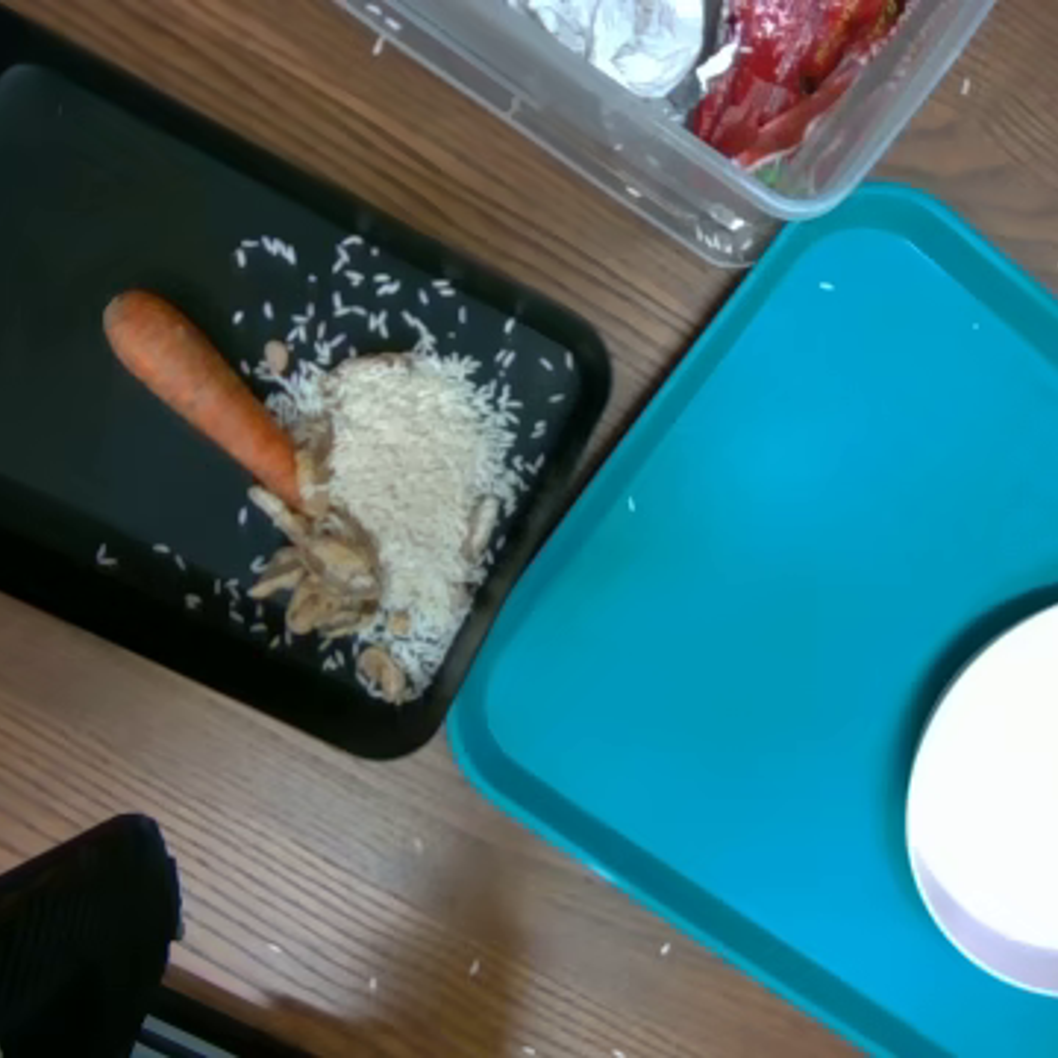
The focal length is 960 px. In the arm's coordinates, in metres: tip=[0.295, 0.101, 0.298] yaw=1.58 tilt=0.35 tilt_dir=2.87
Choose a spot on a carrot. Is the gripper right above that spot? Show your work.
Carrot: at (163, 348)
Where the gripper would land: (556, 526)
Error right in the image ~ -0.143 m
Error up in the image ~ 0.068 m
Image right, in the arm's axes = (cos(yaw), sin(yaw)) = (cos(1.58), sin(1.58)) = (-0.009, 1.000)
Image up, in the arm's axes = (-sin(yaw), cos(yaw)) = (-1.000, -0.009)
Move = error right * image right + error up * image up = -0.143 * (-0.009, 1.000) + 0.068 * (-1.000, -0.009) = (-0.067, -0.144) m
New position = tip + move = (0.295, 0.101) + (-0.067, -0.144) = (0.228, -0.043) m
Distance to move = sqrt((-0.067)**2 + (-0.144)**2) = 0.159 m
Lined up (within 0.02 m)? 0.159 >= 0.02, so no
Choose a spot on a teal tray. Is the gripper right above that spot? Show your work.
Teal tray: at (900, 468)
Where the gripper would land: (556, 526)
Error right in the image ~ 0.143 m
Error up in the image ~ 0.024 m
Image right, in the arm's axes = (cos(yaw), sin(yaw)) = (cos(1.58), sin(1.58)) = (-0.009, 1.000)
Image up, in the arm's axes = (-sin(yaw), cos(yaw)) = (-1.000, -0.009)
Move = error right * image right + error up * image up = 0.143 * (-0.009, 1.000) + 0.024 * (-1.000, -0.009) = (-0.025, 0.143) m
New position = tip + move = (0.295, 0.101) + (-0.025, 0.143) = (0.270, 0.244) m
Distance to move = sqrt((-0.025)**2 + 0.143**2) = 0.145 m
Lined up (within 0.02 m)? 0.145 >= 0.02, so no
